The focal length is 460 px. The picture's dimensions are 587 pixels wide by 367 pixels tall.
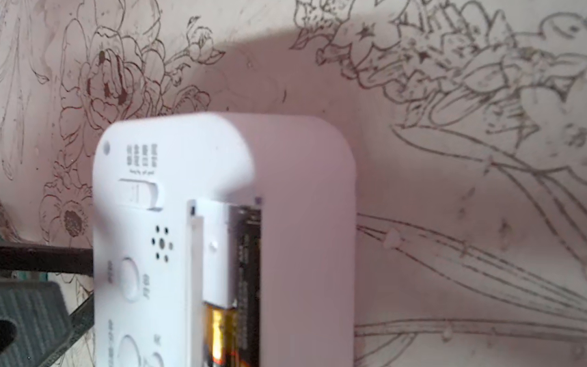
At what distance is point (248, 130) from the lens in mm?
108

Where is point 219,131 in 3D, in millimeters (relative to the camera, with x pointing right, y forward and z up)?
(-18, 108, 12)

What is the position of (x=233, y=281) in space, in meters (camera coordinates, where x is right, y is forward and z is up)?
(-0.015, 0.111, -0.022)

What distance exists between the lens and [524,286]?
117 mm

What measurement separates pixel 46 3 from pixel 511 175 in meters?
0.271

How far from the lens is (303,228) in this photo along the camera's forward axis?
0.383ft

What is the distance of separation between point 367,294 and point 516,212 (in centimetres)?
4.3

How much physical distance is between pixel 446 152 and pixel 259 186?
0.163ft

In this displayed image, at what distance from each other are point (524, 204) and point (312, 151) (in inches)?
1.86

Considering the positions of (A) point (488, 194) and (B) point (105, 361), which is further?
(B) point (105, 361)

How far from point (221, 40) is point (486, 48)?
90mm

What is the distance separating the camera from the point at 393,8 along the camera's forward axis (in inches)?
5.23

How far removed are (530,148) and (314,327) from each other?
6.2 centimetres

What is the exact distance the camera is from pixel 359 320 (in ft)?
0.464

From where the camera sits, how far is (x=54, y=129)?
264mm

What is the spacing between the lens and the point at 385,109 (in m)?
0.135

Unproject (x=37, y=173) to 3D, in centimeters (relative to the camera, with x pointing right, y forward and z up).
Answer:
(-17.2, 28.1, 0.7)

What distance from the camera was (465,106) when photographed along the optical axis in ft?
0.403

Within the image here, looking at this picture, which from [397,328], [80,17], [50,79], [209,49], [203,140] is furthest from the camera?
[50,79]

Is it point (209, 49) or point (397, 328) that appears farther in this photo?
point (209, 49)

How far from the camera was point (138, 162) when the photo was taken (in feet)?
0.417

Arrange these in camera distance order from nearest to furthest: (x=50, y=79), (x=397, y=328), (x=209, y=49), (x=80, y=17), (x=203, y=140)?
(x=203, y=140)
(x=397, y=328)
(x=209, y=49)
(x=80, y=17)
(x=50, y=79)

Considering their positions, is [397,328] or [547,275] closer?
[547,275]
